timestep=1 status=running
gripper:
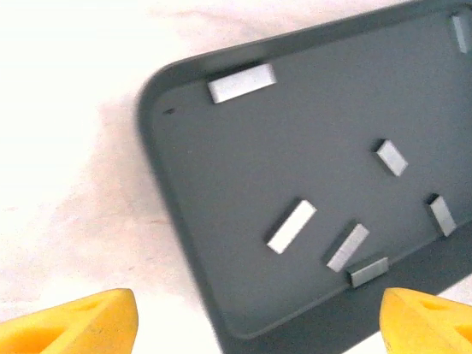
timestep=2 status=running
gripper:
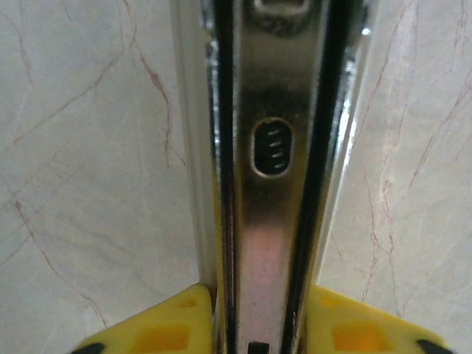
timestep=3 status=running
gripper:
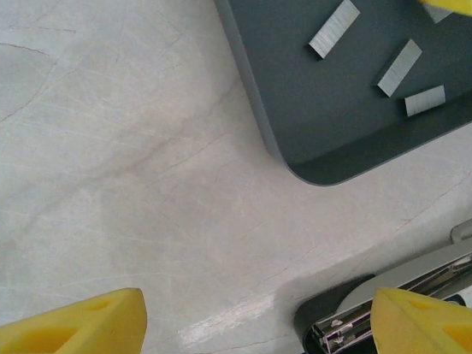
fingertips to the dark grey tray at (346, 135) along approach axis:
13.2 centimetres
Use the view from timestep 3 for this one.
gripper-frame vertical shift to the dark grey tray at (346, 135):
Up 0.5 centimetres
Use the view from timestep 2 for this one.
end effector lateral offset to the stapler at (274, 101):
Right 0.2 centimetres
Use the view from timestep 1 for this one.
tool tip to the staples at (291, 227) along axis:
11.3 centimetres
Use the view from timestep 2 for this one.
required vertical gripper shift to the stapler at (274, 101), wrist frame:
Up 6.1 centimetres
